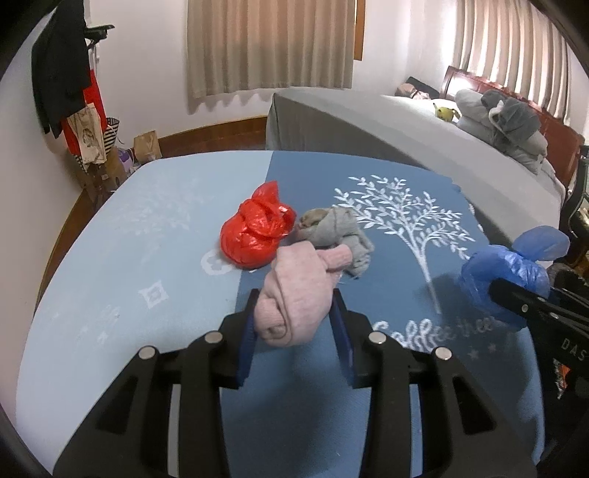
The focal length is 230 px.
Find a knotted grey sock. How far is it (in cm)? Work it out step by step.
Pixel: (339, 235)
Endpoints: (302, 214), (371, 253)
Size in pixels = √((371 - 302)² + (253 - 214)²) = 79 px
Real size ≈ 6.8 cm
Depth = focal length × real size / size in pixels = 230 × 6.8 / 79 = 19.8 cm
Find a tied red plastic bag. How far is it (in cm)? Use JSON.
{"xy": [254, 235], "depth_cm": 17.5}
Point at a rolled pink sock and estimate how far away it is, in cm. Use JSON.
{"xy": [294, 294], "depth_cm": 9.5}
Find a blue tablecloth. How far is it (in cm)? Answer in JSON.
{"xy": [147, 257], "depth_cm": 19.6}
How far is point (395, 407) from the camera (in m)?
0.043
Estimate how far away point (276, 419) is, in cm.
10.8
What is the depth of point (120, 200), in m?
0.271
